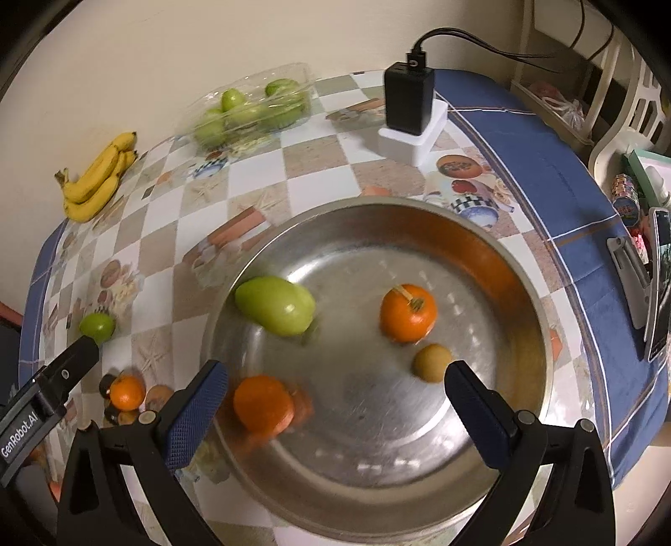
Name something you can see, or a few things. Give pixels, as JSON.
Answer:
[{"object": "stand", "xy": [632, 287]}]

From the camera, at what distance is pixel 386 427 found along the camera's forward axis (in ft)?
0.50

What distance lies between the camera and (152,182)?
299 mm

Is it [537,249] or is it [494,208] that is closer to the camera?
[537,249]

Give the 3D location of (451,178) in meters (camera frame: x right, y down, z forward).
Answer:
(0.117, -0.110, 0.221)

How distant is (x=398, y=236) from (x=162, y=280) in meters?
0.23

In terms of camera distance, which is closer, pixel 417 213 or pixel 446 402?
pixel 446 402

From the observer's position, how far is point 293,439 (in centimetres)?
15.6

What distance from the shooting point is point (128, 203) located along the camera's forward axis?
294 mm

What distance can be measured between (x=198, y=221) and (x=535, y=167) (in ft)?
1.31

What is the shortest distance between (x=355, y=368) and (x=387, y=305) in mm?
50

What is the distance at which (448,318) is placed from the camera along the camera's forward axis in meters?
0.17

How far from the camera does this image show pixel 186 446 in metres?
0.06

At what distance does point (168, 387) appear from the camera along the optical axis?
183 mm

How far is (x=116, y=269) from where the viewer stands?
9.71 inches

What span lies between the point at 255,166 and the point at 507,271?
0.893 ft

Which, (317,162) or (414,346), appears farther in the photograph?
(317,162)

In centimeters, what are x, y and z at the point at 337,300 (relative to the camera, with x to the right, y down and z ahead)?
(0.2, 0.8, 19.0)
